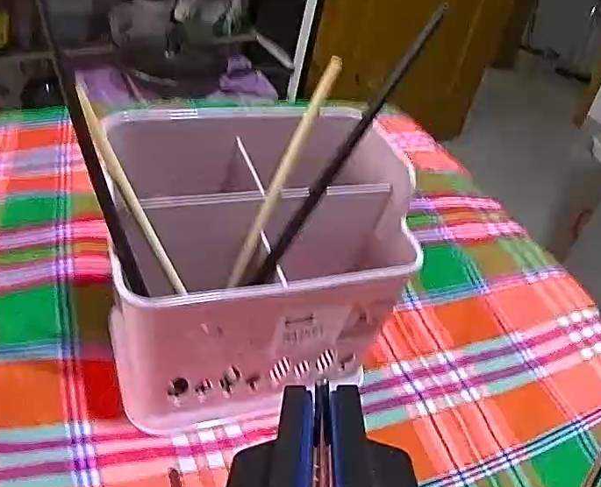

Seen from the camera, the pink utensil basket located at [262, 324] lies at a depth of 9.7 inches.
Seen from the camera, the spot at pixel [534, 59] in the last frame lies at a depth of 132.6 inches.
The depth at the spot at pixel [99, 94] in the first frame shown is 52.8 inches.
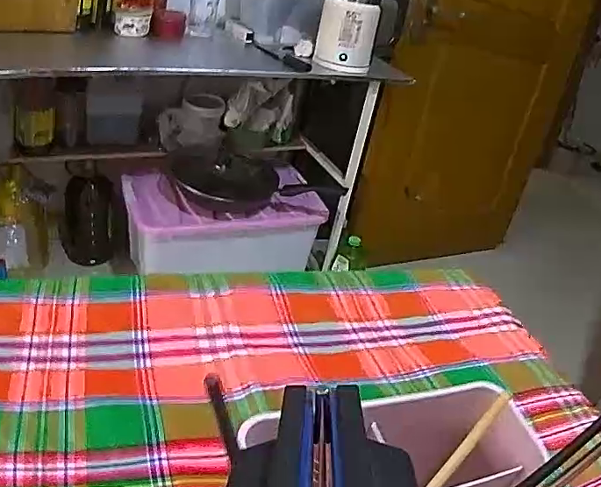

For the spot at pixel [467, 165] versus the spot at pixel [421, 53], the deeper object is the spot at pixel [467, 165].
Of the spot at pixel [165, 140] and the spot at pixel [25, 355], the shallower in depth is the spot at pixel [25, 355].
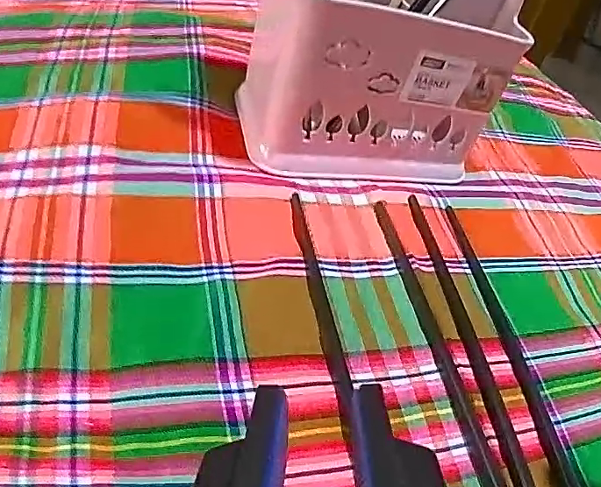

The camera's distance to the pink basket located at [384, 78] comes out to 11.1 inches.
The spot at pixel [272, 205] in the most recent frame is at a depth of 11.3 inches.
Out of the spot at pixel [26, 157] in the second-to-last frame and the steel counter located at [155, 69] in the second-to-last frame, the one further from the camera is the spot at pixel [26, 157] in the second-to-last frame.
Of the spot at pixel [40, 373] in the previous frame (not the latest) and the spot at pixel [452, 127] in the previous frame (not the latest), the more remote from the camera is the spot at pixel [452, 127] in the previous frame (not the latest).
